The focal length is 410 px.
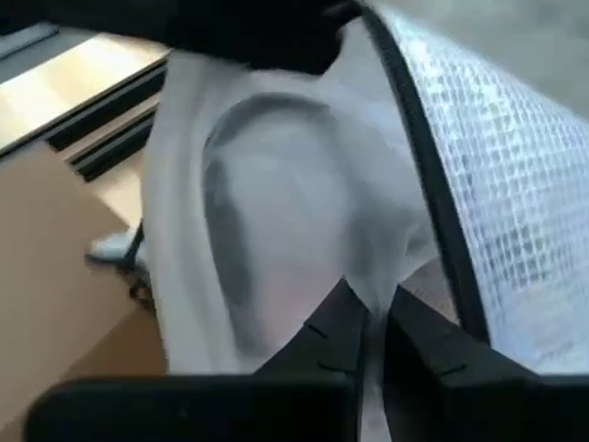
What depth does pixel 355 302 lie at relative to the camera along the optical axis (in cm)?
8.3

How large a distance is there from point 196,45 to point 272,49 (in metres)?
0.019

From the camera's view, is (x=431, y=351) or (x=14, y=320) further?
(x=14, y=320)

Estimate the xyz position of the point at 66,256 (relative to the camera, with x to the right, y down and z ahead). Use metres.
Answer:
(-0.128, 0.020, 0.239)

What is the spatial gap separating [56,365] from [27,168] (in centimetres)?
11.1

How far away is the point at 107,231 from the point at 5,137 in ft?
0.879

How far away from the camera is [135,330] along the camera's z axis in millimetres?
253

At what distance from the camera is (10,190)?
23.7 cm

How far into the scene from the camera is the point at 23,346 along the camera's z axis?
22.8 cm

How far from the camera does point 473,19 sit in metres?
1.709

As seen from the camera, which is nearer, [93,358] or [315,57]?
[315,57]

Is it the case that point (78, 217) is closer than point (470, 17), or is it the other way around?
point (78, 217)

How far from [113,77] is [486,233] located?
479mm

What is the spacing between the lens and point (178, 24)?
98 mm

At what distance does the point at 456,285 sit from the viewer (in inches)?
3.62

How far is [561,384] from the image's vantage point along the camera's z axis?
0.033 m

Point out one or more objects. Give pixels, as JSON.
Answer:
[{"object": "black cord", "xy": [463, 316]}]

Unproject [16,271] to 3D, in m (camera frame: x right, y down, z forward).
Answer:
(-0.149, 0.027, 0.231)
